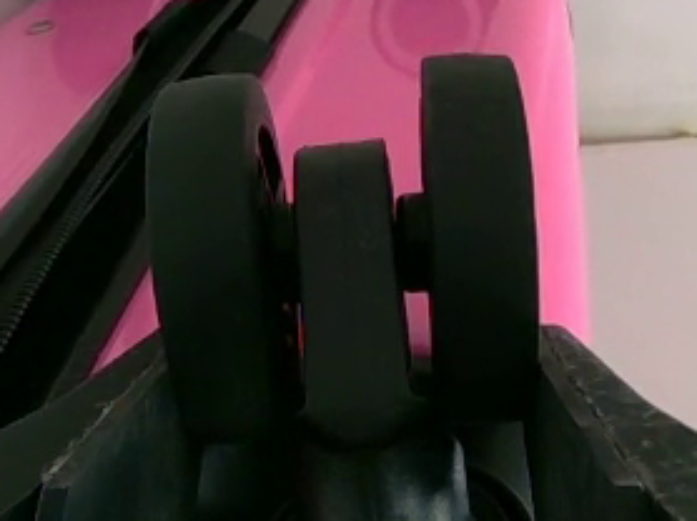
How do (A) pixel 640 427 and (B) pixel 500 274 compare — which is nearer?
(A) pixel 640 427

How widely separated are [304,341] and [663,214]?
2.792 feet

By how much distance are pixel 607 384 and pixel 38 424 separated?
62 mm

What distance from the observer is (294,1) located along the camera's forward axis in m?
0.354

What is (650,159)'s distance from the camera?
93.5 centimetres

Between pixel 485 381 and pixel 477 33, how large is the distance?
0.797 feet

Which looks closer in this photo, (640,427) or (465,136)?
(640,427)

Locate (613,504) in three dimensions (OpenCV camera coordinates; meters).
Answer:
(0.022, 0.020, 0.081)

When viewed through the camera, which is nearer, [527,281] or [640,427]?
[640,427]

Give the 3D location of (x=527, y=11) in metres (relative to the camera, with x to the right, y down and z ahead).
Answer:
(0.069, -0.096, 0.372)

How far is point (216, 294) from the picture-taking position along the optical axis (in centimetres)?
12.6

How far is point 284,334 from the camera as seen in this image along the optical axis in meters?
0.134

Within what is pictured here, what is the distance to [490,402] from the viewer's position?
12.7cm

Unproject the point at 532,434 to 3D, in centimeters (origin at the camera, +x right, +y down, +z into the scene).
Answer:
(2.3, 2.2, 12.4)

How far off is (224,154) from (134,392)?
1.35 inches

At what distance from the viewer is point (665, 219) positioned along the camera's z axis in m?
0.918

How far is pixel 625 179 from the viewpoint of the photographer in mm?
936

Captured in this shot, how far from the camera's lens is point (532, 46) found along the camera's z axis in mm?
353

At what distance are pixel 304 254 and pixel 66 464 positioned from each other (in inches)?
1.90

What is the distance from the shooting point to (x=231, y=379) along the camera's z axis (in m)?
0.127

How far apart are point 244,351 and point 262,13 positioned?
23.6cm
